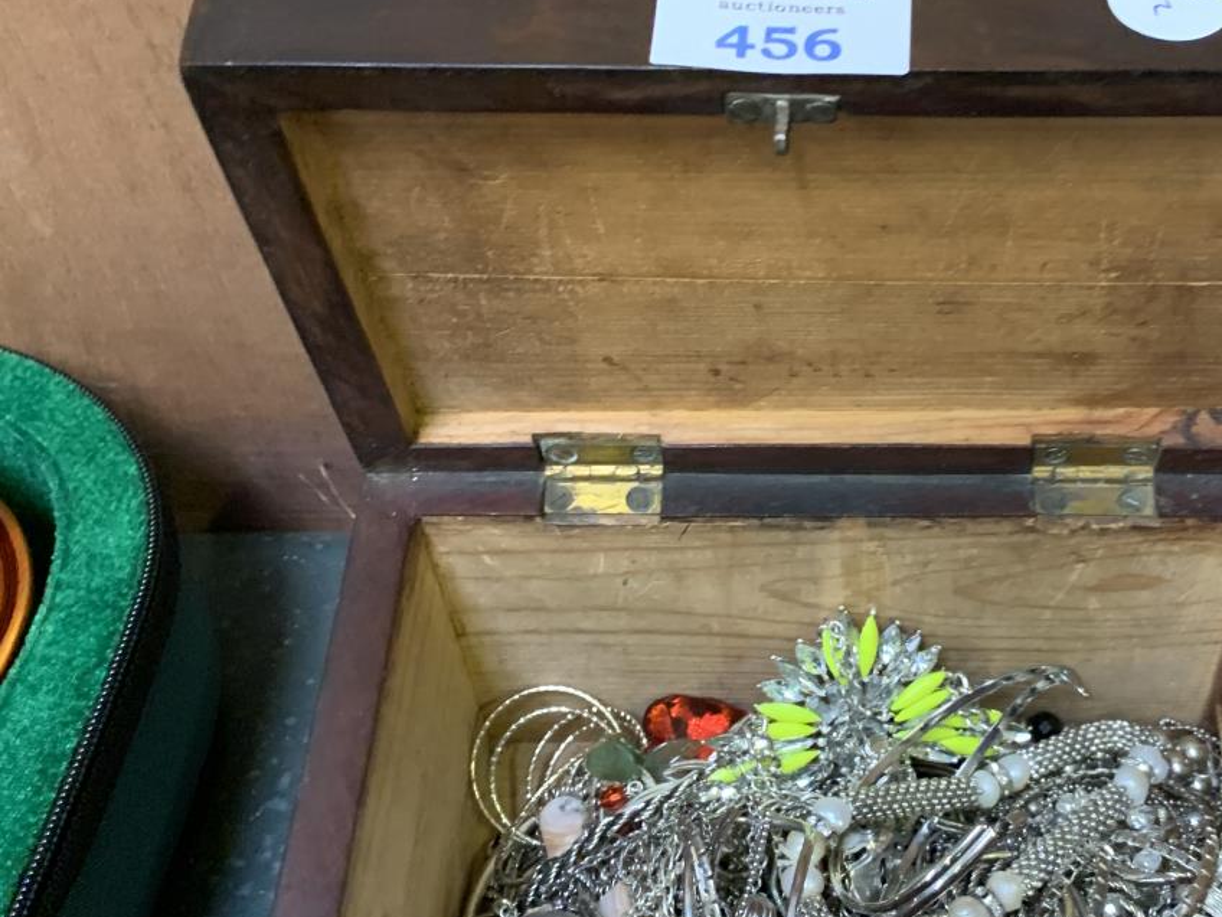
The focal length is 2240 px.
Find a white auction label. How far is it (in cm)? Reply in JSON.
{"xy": [781, 20], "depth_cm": 41.7}
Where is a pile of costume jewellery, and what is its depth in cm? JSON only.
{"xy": [872, 852], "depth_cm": 50.8}
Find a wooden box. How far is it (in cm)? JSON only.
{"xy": [822, 492], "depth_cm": 49.5}
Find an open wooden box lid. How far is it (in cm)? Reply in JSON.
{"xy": [876, 221], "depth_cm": 45.3}
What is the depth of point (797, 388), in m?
0.496
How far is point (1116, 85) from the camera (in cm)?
40.8
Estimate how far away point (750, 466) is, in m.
0.496
